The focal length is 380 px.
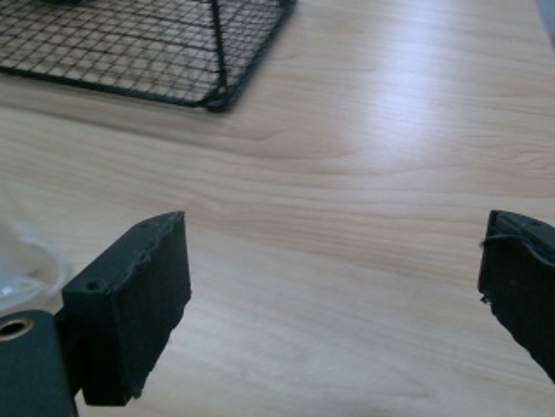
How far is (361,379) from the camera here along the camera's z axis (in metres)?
0.144

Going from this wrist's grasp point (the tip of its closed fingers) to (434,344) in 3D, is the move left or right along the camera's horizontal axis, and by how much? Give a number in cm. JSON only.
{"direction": "right", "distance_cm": 4.9}

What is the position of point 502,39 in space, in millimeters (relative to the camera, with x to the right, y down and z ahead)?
(207, -156, 332)

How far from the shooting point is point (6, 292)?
170 mm

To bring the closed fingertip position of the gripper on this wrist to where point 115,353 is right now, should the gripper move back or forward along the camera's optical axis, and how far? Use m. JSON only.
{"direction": "back", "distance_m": 0.044}

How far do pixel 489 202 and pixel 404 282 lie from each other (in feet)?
0.254

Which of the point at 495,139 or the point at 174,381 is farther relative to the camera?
the point at 495,139

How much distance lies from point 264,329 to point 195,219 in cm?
6.9

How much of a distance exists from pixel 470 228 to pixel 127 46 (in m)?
0.289

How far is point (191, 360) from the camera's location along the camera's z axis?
0.493ft

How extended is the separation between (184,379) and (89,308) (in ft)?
0.308

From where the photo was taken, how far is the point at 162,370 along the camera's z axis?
14.8 centimetres

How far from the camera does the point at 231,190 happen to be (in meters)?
0.210

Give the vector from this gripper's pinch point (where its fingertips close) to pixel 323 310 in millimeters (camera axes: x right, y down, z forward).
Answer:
(4, 38, 52)

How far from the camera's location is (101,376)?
0.226ft

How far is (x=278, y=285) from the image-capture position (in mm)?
171

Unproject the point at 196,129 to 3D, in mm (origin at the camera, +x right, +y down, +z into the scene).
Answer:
(-51, -50, 243)

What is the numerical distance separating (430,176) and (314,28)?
7.77 inches

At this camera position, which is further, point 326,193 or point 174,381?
point 326,193

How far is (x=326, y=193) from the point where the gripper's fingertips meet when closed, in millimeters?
98

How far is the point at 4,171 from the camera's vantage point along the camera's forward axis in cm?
22.0

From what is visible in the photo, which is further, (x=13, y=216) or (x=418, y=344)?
(x=13, y=216)

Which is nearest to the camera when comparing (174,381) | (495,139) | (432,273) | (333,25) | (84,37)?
(174,381)

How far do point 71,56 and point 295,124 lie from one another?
0.188m

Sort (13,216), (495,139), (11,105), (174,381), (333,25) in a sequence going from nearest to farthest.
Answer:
1. (174,381)
2. (13,216)
3. (495,139)
4. (11,105)
5. (333,25)

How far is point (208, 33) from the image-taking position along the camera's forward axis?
0.321 meters

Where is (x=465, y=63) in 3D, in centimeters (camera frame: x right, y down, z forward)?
(15.7, -12.1, 30.3)
